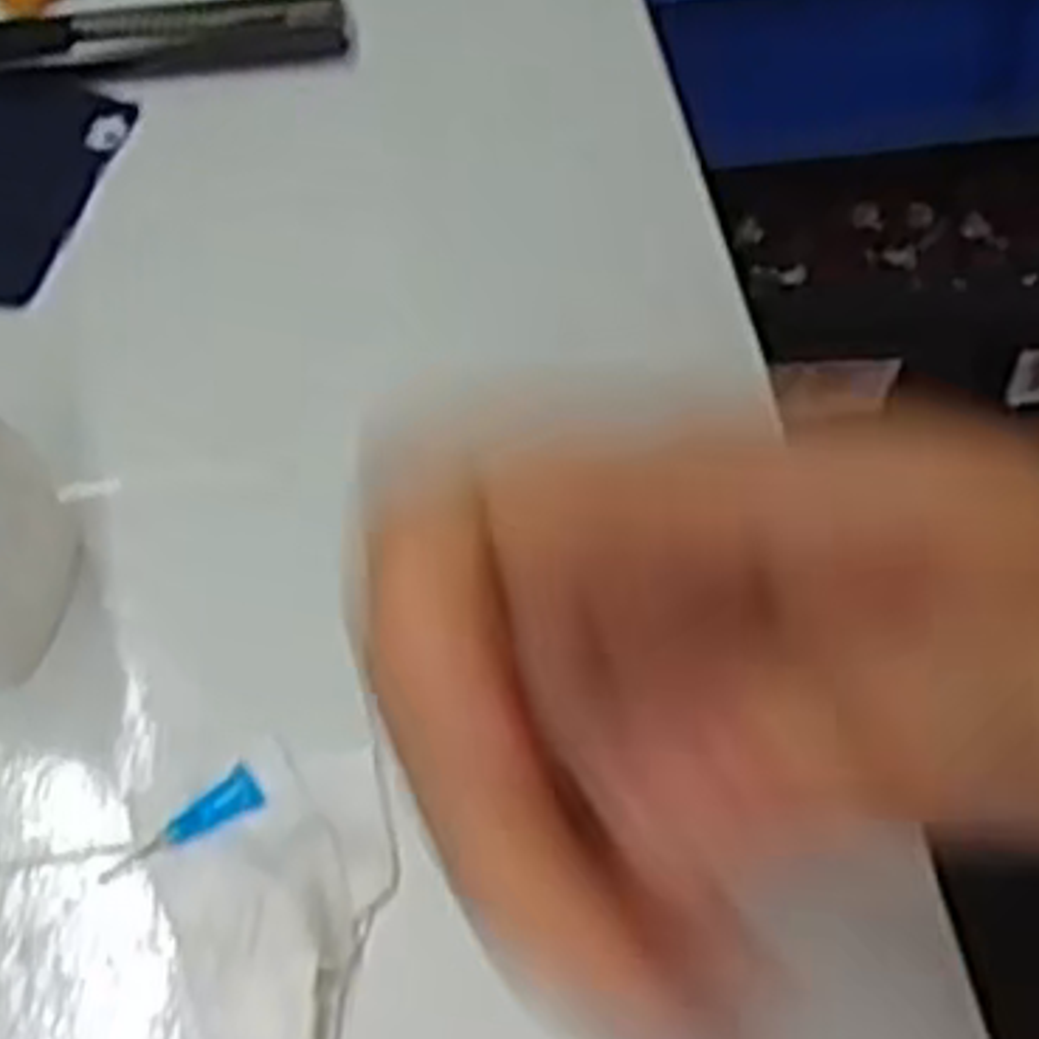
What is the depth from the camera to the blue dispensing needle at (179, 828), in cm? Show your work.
Edges: (102, 883), (249, 765)
Physical span parallel to the image plane ≈ 3.1 cm
Span in pixels = √((249 − 102)² + (883 − 765)²) = 189 px
Focal length ≈ 1770 px
Distance from the camera = focal length × physical span ÷ span in pixels = 1770 × 3.1 ÷ 189 = 29.0 cm
